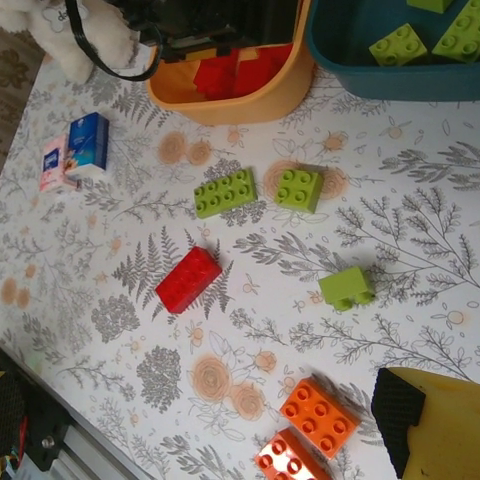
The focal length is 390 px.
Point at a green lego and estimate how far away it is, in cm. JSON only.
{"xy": [344, 289], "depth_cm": 27.9}
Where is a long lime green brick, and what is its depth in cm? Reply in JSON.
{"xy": [233, 190], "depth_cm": 37.6}
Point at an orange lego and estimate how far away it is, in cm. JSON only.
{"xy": [326, 424], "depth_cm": 27.9}
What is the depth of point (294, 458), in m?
0.28
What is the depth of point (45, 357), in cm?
49.5
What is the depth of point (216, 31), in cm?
26.9
